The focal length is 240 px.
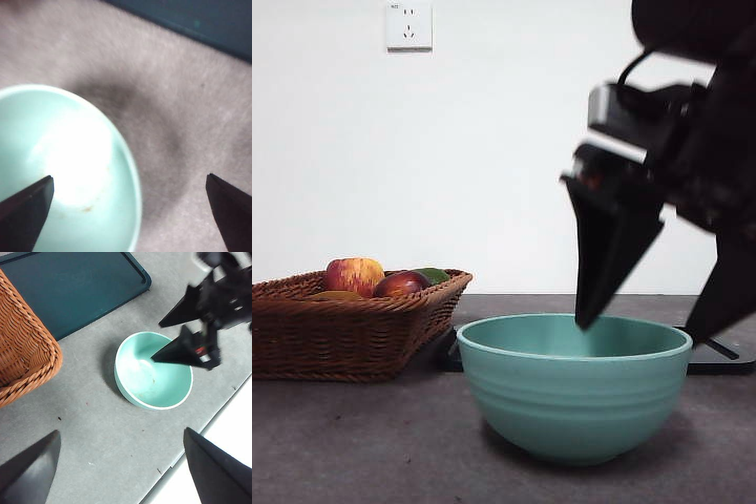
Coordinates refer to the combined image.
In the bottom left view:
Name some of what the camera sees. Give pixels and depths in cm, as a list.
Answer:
- flat dark tray (72, 289): 40.1 cm
- wicker basket (9, 346): 32.5 cm

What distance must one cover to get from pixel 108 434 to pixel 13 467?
10.07 inches

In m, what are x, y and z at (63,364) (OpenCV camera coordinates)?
(-0.092, -0.021, 0.350)

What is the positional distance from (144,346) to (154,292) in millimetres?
145

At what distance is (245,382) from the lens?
0.460 m

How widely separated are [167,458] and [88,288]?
30.7cm

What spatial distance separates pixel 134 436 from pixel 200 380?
0.165m

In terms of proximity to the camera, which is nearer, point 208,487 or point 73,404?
point 208,487

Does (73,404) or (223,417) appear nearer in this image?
(73,404)

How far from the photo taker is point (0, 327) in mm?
324

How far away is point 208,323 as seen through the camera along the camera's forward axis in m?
0.296

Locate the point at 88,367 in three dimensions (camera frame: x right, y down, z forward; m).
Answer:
(-0.057, -0.016, 0.362)

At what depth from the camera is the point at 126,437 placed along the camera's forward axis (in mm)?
342

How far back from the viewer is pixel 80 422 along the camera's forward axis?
0.328 m

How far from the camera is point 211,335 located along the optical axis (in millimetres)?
292

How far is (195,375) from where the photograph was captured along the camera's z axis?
428 mm

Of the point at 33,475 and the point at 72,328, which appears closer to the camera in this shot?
the point at 33,475

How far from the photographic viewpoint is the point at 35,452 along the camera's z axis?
0.312ft
